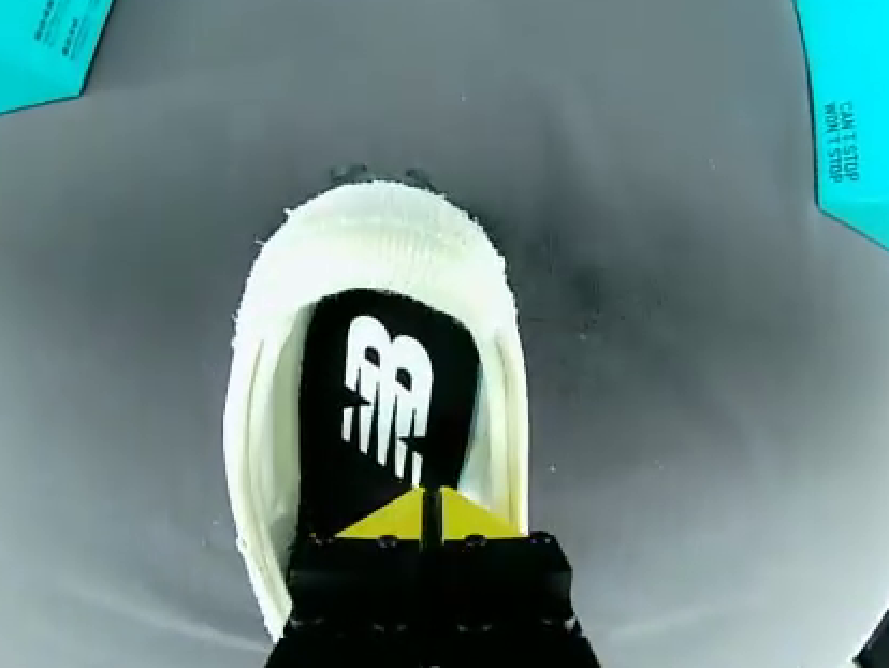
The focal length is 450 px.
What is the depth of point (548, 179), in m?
0.179
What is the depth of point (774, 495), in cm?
22.7
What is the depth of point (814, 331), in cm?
21.0
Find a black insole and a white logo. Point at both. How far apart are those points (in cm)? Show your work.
Black insole: at (389, 366), depth: about 13.0 cm
White logo: at (394, 409), depth: about 13.1 cm
Gap in the image plane: about 1.3 cm
Depth gap = 13.1 - 13.0 = 0.1 cm
Distance = sqrt(gap in the image plane^2 + depth gap^2) = sqrt(1.3^2 + 0.1^2) = 1.3 cm
